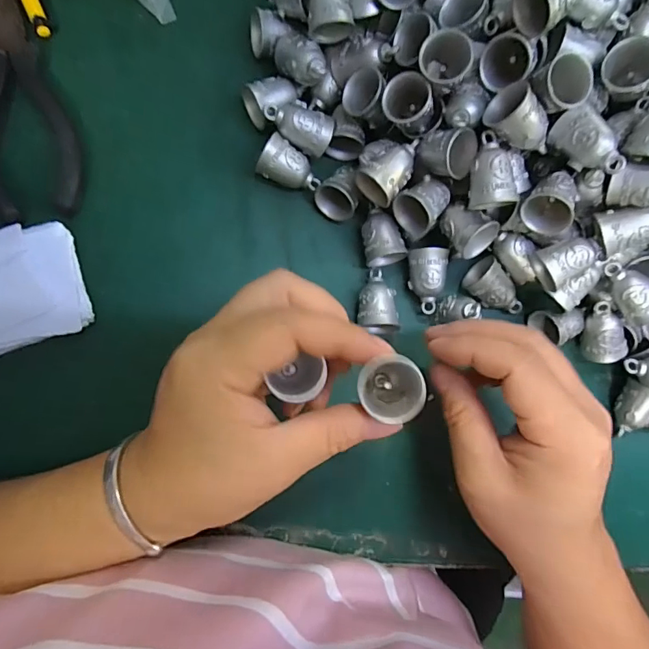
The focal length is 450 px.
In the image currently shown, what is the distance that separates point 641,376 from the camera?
26.7cm

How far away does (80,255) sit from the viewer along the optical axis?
0.248 meters

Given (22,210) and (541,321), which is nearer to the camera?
(22,210)

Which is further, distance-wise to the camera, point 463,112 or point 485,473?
point 463,112

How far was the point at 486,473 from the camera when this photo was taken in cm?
20.1

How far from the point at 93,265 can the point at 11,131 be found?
0.268 feet

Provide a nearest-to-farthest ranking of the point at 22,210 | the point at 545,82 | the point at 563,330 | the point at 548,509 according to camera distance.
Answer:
the point at 548,509, the point at 545,82, the point at 22,210, the point at 563,330

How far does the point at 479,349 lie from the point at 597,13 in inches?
7.09

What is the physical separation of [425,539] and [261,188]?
0.230m

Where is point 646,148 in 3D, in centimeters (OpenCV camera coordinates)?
(15.5, -8.4, 21.8)

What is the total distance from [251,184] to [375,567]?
0.753ft

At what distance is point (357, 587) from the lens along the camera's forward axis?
24.1 cm

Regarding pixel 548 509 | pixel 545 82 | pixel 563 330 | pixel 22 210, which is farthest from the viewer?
pixel 563 330

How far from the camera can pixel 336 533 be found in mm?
262

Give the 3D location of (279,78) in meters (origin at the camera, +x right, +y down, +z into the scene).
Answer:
(-0.025, -0.140, 0.258)

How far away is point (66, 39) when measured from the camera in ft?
0.843

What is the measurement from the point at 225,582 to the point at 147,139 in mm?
235

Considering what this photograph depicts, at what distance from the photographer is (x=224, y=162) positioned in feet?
0.885

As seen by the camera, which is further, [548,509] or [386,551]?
[386,551]

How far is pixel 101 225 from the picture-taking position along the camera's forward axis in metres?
0.253

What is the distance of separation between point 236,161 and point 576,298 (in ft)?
0.700

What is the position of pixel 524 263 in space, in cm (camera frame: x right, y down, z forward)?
(11.6, -3.5, 26.3)

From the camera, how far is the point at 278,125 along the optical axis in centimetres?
25.3
